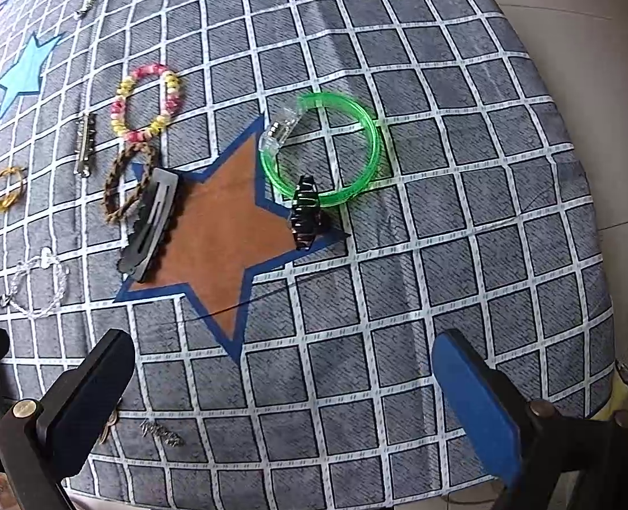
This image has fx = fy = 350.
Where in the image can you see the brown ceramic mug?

This image doesn't seem to have a brown ceramic mug in it.

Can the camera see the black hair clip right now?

yes

